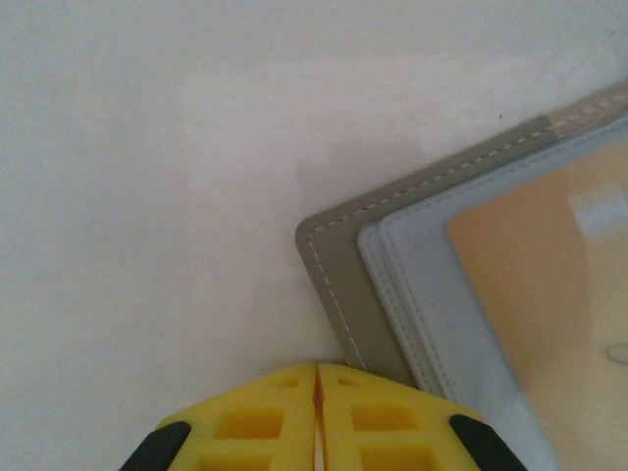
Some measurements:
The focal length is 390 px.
lateral and vertical TCP move to the tan card @ [542, 249] (inches; count left and down as positive): [-1.7, -1.4]
the tan card @ [542, 249] depth estimate (inches): 3.0
